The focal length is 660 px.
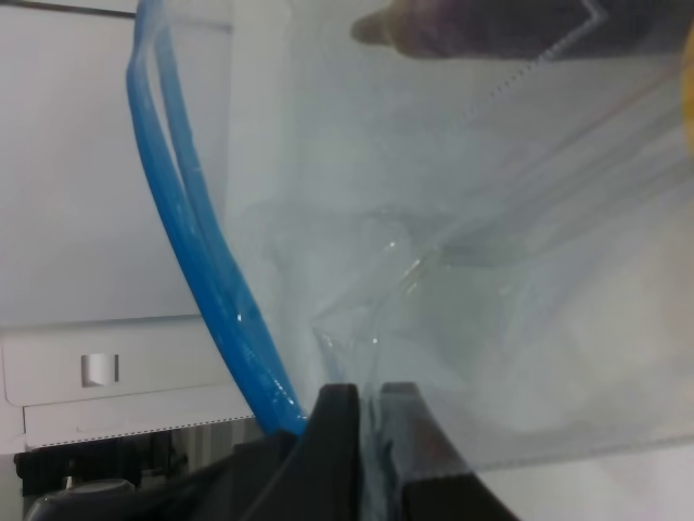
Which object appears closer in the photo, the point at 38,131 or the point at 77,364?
the point at 38,131

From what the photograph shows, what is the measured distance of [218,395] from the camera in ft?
4.951

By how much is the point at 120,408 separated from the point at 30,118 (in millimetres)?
801

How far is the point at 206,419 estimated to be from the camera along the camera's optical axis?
152.2cm

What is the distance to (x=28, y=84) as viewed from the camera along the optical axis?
776 mm

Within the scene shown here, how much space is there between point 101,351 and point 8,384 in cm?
18.1

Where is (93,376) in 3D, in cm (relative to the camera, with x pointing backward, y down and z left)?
(-139.2, 23.9, 53.4)

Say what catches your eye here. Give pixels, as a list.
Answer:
- dark eggplant (488, 26)
- blue strip (201, 272)

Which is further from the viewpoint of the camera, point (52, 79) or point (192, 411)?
point (192, 411)

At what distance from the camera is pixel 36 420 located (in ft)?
4.434

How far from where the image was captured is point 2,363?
4.237 feet

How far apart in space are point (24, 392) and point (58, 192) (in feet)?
2.168

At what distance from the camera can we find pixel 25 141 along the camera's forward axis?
809mm

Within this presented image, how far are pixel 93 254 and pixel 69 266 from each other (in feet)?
0.126

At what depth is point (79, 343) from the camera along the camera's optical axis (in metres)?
1.353

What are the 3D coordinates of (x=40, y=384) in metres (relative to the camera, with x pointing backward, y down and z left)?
(-1.349, 0.249, 0.624)

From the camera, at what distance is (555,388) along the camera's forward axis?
289mm
